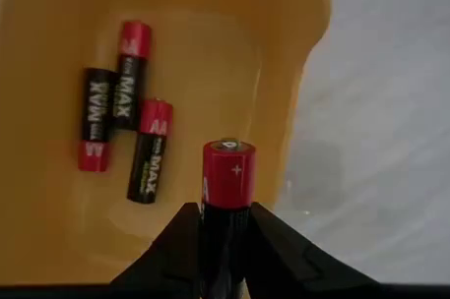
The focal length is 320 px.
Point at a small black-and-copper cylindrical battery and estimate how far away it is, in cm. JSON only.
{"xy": [228, 153], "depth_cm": 7.9}
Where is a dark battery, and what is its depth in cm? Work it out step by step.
Location: (99, 77)
Endpoints: (92, 170), (100, 69)
Size in the image = sqrt((100 - 92)**2 + (170 - 69)**2) = 101 px
True size ~ 5.0 cm
Distance = focal length * true size / size in the image = 320 * 5.0 / 101 = 15.8 cm
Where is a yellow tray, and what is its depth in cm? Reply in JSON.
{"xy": [60, 232], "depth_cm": 16.5}
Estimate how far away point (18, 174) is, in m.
0.136
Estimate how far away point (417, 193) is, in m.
0.150
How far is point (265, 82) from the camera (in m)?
0.151
